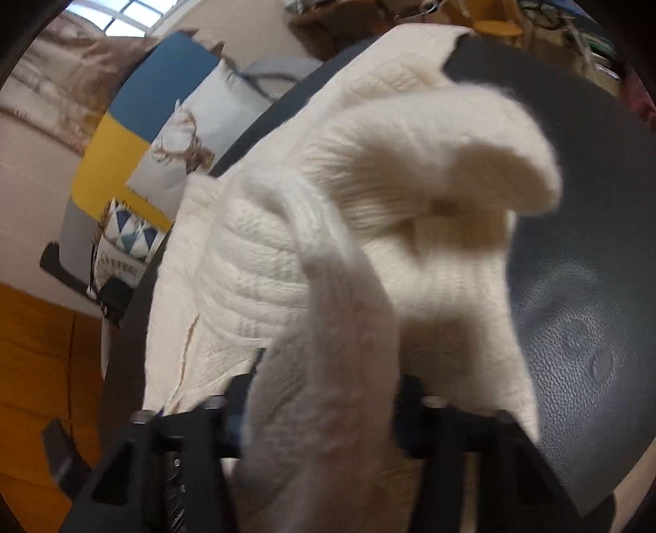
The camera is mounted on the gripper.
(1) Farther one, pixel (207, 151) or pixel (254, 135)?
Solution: Looking at pixel (207, 151) and pixel (254, 135), the one further back is pixel (207, 151).
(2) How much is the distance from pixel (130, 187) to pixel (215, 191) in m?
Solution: Taking depth into account, pixel (130, 187) and pixel (215, 191) are 0.718 metres apart.
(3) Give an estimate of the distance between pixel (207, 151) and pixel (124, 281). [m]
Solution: Taking depth into account, pixel (207, 151) and pixel (124, 281) are 0.603 metres apart.
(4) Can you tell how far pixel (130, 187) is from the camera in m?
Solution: Pixel (130, 187) has a depth from the camera of 0.639 metres.
